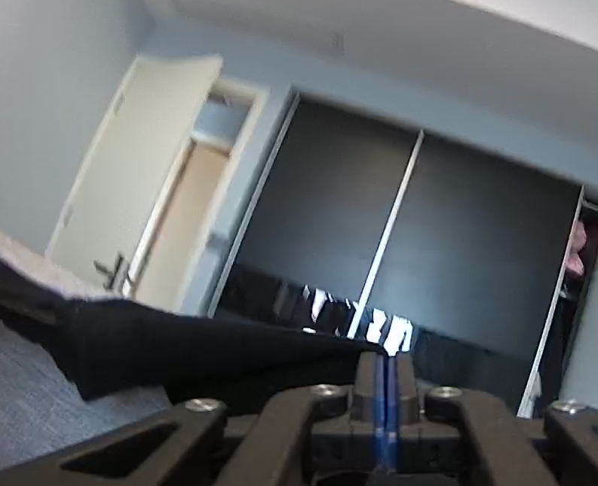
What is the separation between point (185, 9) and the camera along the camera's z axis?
281.4 centimetres

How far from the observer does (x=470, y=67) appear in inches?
93.31

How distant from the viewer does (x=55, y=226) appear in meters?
2.795

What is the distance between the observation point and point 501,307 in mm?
2594

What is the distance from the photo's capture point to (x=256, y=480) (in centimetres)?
6.8

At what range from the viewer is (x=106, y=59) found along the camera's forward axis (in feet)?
9.000

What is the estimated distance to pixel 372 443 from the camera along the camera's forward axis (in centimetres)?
9.3

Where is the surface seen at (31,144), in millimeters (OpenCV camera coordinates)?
(-1259, -442, 2400)

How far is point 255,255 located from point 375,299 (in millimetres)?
623

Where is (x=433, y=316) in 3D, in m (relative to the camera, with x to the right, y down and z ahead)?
(0.632, 0.350, 2.627)

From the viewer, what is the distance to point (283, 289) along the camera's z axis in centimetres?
274.7

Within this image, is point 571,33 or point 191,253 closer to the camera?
point 571,33

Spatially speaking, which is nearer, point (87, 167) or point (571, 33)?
point (571, 33)

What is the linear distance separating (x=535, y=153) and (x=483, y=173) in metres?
0.293

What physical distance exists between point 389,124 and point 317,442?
284.1 cm

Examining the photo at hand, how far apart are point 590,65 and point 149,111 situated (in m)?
2.045

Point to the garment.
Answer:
[124, 349]

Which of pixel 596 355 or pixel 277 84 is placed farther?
pixel 277 84
